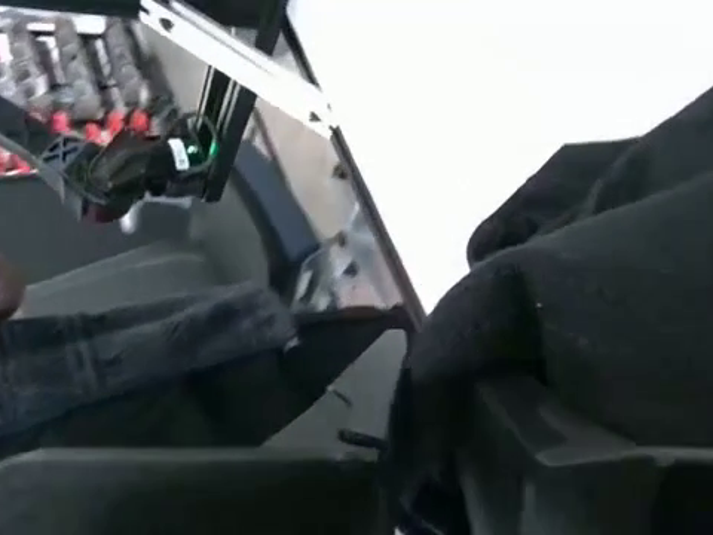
<question>For this image, determine the depth of pixel (676, 76). Report lengths in centimeters.</question>
<answer>16.3 cm.</answer>
<question>Which one is closer to the lens, pixel (471, 101) or pixel (395, 235), in this image?</question>
<answer>Pixel (471, 101).</answer>
<question>How far back from the lens is pixel (352, 130) (centimeters)?</question>
<answer>32.6 cm.</answer>
<question>Which object, pixel (109, 103) or pixel (351, 140), has more distance to the camera?</question>
<answer>Pixel (109, 103).</answer>
<question>Can you measure pixel (337, 103) to pixel (352, 130) (centimeters)?</question>
<answer>2.5 cm.</answer>
<question>Where along the depth axis is pixel (337, 103), counting from the camera (centimeters)?</question>
<answer>33.4 cm.</answer>
